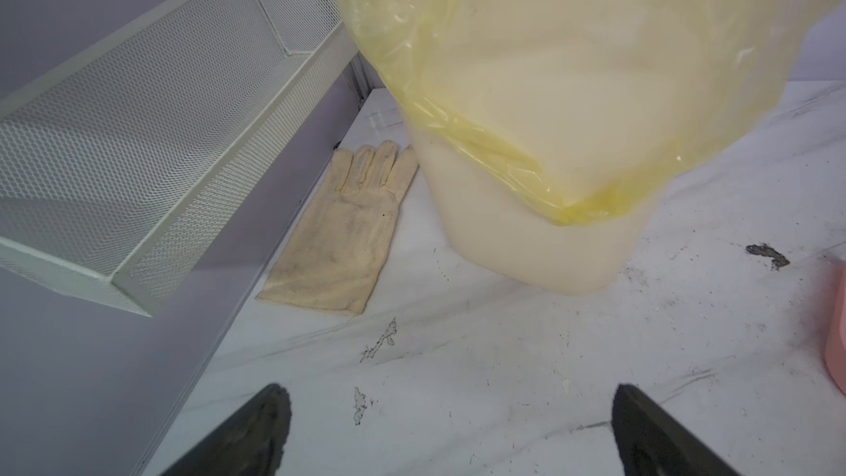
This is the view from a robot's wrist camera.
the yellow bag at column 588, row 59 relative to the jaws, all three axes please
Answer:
0.057 m to the right, then 0.084 m up, then 0.083 m forward.
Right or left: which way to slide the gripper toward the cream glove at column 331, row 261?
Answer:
Left.
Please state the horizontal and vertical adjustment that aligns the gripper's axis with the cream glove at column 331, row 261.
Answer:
0.133 m to the left, then 0.116 m down.
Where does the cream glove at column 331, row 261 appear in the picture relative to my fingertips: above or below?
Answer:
Above.
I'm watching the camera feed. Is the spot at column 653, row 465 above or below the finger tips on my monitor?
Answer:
Below.
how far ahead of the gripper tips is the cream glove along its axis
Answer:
0.251 m.
